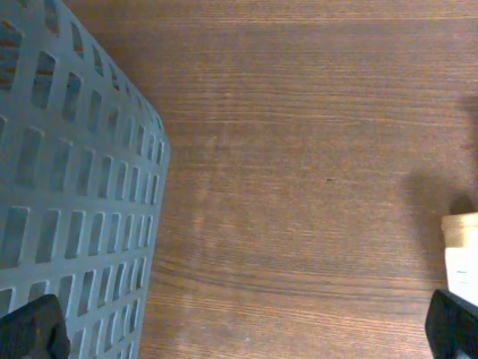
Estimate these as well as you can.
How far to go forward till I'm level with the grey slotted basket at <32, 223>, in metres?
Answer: 0.075 metres forward.
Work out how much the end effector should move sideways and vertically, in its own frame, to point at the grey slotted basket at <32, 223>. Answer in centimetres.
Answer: You'd move 10.1 centimetres left and 2.1 centimetres down.
